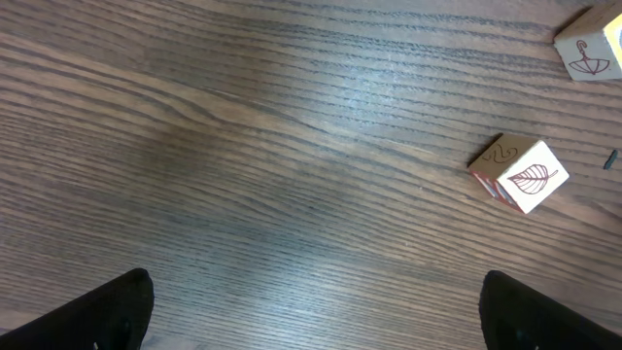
(1) how far left-right is the umbrella block at <588, 53> relative to the hand
In mm, please.
Solution: right by 146 mm
(2) L/R offset to the leaf block at <526, 175> from the tips in mm?
Solution: right by 113 mm
(3) Along the approach direction, how far is the leaf block at <526, 175> past the fingertips in mm?
Solution: roughly 78 mm
(4) Please estimate how far the umbrella block at <588, 53> lies ahead of the gripper tips along its pointing axis. In mm, please.
Solution: roughly 106 mm
(5) Where does the umbrella block at <588, 53> lie vertically with respect to the gripper's line of approach, according to the wrist camera in mm?
Solution: up by 57 mm
